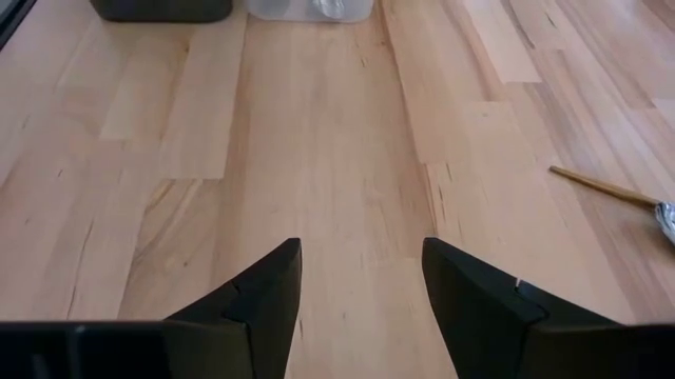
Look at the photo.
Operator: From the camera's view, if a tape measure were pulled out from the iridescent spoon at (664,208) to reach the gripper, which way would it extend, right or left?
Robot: left
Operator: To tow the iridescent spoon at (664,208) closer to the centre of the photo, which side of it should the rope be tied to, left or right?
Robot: left
